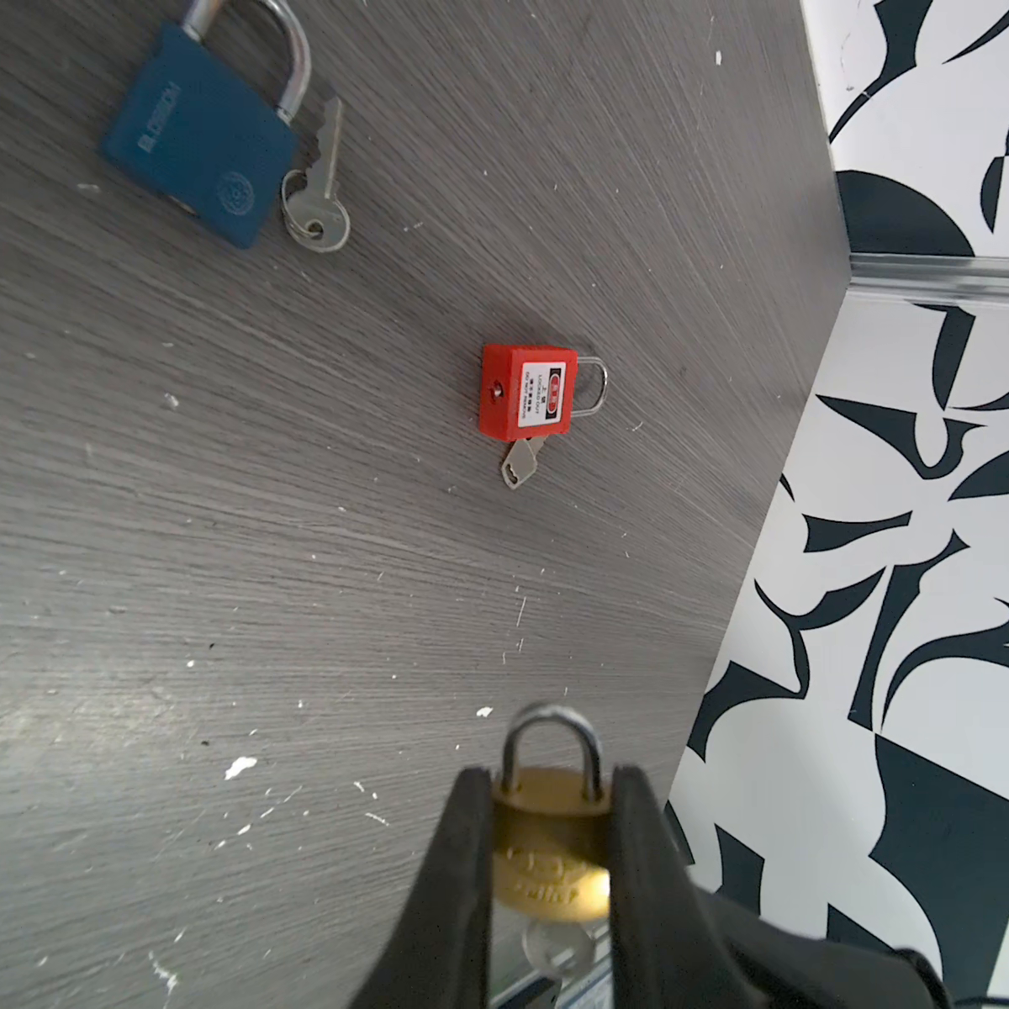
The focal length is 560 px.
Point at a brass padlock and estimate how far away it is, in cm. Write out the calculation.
Location: (551, 804)
Opposite edges: (493, 812), (610, 812)
Size in pixels = 610 - 493 = 117 px
Real size: about 1.7 cm
Depth = focal length * real size / size in pixels = 560 * 1.7 / 117 = 8.1 cm
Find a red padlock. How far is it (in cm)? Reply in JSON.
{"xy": [528, 376], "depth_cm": 25.4}
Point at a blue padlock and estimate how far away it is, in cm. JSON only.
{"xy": [198, 138], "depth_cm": 14.5}
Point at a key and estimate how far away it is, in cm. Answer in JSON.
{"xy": [315, 215], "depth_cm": 18.1}
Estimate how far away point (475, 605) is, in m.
0.296
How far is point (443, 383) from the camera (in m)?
0.244
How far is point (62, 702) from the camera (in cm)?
16.6
